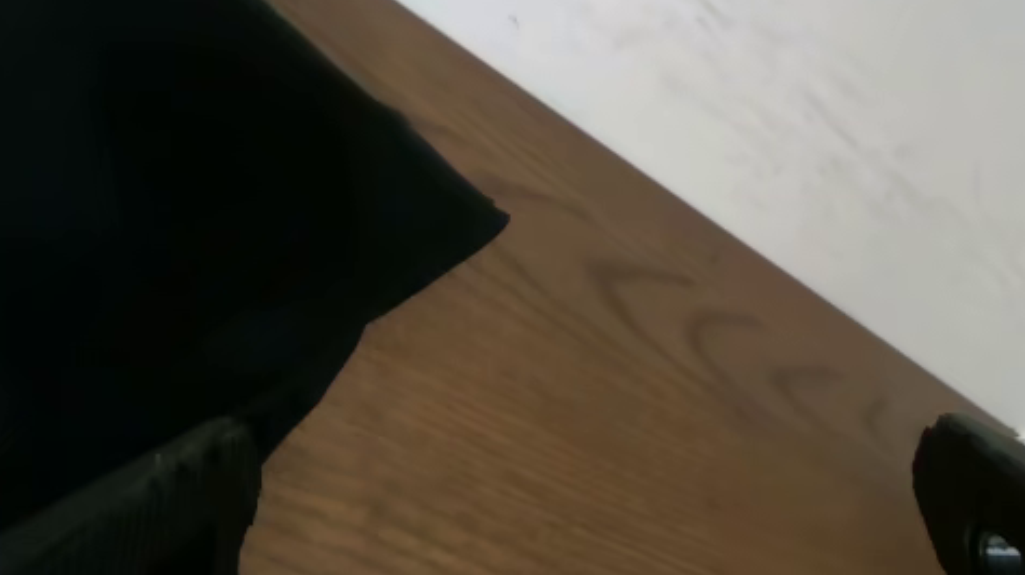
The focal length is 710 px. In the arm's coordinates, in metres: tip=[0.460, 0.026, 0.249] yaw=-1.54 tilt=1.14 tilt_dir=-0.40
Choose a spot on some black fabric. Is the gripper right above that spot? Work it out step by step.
Black fabric: pixel (176, 210)
Where the gripper would land: (128, 539)
Error right in the image ≈ -0.031 m (measured parallel to the ground, though from here the point appears right of the landing spot)
Error up in the image ≈ 0.098 m
Image right, in the arm's axes = (cos(yaw), sin(yaw)) = (cos(-1.54), sin(-1.54)) = (0.031, -1.000)
Image up, in the arm's axes = (-sin(yaw), cos(yaw)) = (1.000, 0.031)
Move = error right × image right + error up × image up = -0.031 × (0.031, -1.000) + 0.098 × (1.000, 0.031) = (0.097, 0.034) m
Goal = tip + move = (0.460, 0.026) + (0.097, 0.034) = (0.557, 0.060) m
Distance to move = √(0.097² + 0.034²) = 0.103 m
Lined up (within 0.02 m)? 0.103 ≥ 0.02, so no
